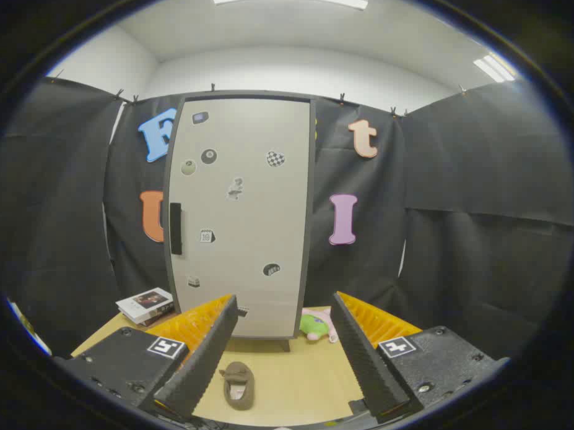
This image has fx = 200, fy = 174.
(1) closer one? the spot at [400, 274] / the closed shoe cabinet door at [243, 210]
Solution: the closed shoe cabinet door at [243, 210]
(2) Determine whether the door handle at [176, 228] or the spot at [161, 114] is closer to the camera.
Solution: the door handle at [176, 228]
(3) Distance of the spot at [412, 147] from the lens?
Solution: about 4.8 ft
(4) Give the depth of the spot at [385, 125] relative to the camera.
Solution: about 4.9 ft
(5) is the spot at [374, 293] nearer to camera compared to the spot at [278, 286]
Return a boolean.
Solution: false
